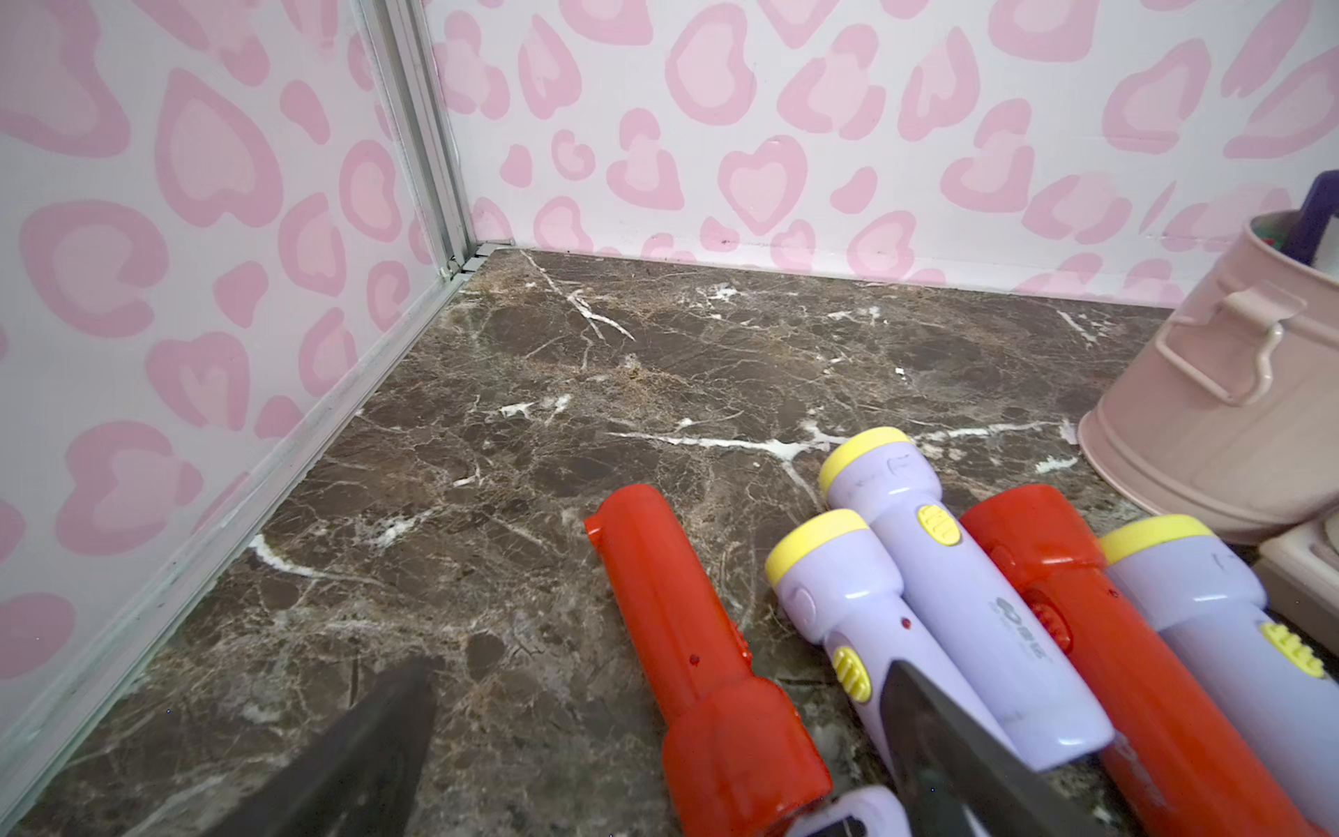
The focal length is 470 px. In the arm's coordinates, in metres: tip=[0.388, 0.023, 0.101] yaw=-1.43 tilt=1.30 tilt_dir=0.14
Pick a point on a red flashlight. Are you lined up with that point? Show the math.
Red flashlight: at (746, 774)
Where the gripper would land if it went straight down: (651, 794)
Gap right in the picture ~ 0.026 m
Gap up in the picture ~ -0.003 m
Picture right, in the arm's axes = (cos(yaw), sin(yaw)) = (cos(-1.43), sin(-1.43)) = (0.140, -0.990)
Picture up, in the arm's axes = (-sin(yaw), cos(yaw)) = (0.990, 0.140)
Move = gap right * picture right + gap up * picture up = 0.026 * (0.140, -0.990) + (-0.003) * (0.990, 0.140) = (0.001, -0.026) m
New position = tip + move = (0.388, 0.023) + (0.001, -0.026) = (0.389, -0.003) m
Distance to move = sqrt(0.001**2 + (-0.026)**2) = 0.026 m
Lined up (within 0.02 m)? 0.026 >= 0.02, so no
